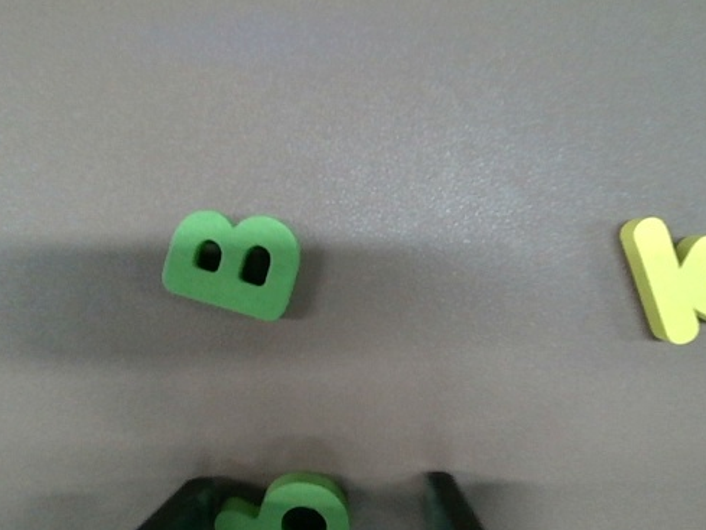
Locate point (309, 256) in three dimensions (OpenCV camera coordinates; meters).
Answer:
(-0.011, -0.002, 0.143)

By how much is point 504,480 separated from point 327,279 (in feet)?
0.234

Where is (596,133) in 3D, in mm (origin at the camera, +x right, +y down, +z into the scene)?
(63, -34, 144)

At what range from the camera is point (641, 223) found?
0.451ft

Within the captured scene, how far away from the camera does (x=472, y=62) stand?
14.3cm

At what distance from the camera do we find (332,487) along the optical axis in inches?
5.55

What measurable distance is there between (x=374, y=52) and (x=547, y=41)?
4.4 centimetres

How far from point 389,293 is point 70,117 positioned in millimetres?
91

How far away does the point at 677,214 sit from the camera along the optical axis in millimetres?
145

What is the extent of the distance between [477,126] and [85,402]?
123mm

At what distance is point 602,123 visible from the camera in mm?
144

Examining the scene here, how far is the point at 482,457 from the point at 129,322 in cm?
9.9

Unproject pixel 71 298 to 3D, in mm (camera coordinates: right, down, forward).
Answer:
(-72, 9, 142)

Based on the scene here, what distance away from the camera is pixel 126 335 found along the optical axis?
0.143 metres

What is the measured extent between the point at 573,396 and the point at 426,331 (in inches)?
1.70

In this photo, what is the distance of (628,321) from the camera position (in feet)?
0.476

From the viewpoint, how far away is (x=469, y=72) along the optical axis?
14.3 centimetres

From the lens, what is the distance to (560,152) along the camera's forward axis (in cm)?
14.4
